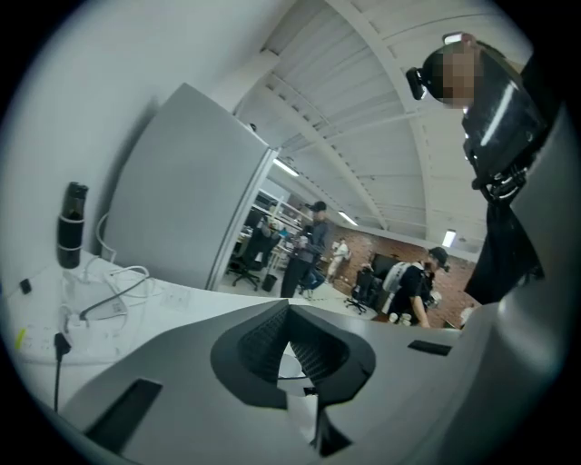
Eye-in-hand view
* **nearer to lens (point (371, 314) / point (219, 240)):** point (219, 240)
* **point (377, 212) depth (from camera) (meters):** 3.70
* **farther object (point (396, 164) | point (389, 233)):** point (389, 233)
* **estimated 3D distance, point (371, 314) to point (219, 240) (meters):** 4.57
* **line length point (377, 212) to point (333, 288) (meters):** 2.91
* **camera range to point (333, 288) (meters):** 4.48
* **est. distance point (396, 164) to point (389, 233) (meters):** 2.84
